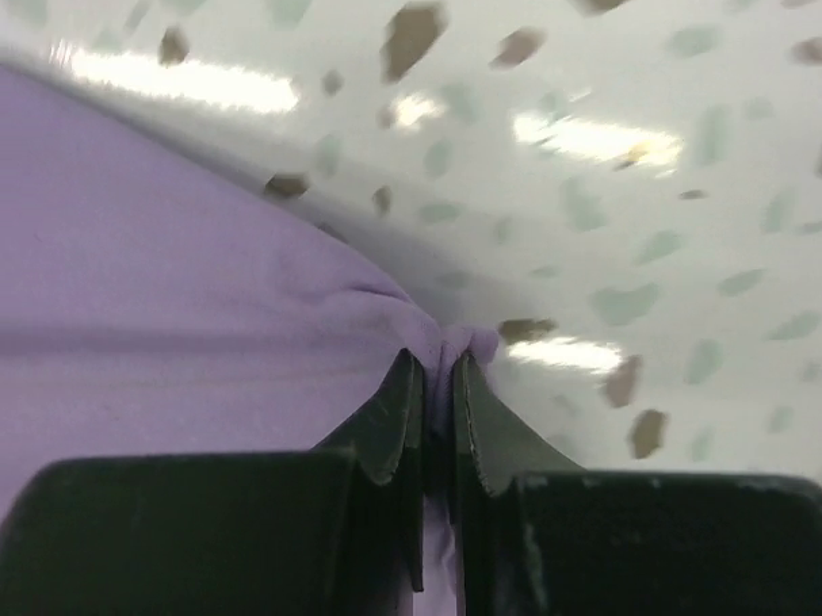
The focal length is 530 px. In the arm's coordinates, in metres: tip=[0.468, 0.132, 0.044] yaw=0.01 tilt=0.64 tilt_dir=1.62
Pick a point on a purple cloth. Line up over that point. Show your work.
Purple cloth: pixel (179, 317)
Spot straight below the gripper: (443, 332)
Gap right in the picture ≈ -0.083 m
Gap up in the picture ≈ 0.009 m
Picture right, in the arm's axes = (cos(yaw), sin(yaw)) = (cos(0.01), sin(0.01)) = (1.000, 0.010)
Picture up, in the arm's axes = (-sin(yaw), cos(yaw)) = (-0.010, 1.000)
Move = gap right × picture right + gap up × picture up = -0.083 × (1.000, 0.010) + 0.009 × (-0.010, 1.000) = (-0.083, 0.008) m
Target = tip + move = (0.468, 0.132) + (-0.083, 0.008) = (0.385, 0.140) m
Distance to move = √((-0.083)² + 0.008²) = 0.083 m
Lined up before moving (within 0.02 m)? 0.083 ≥ 0.02, so no
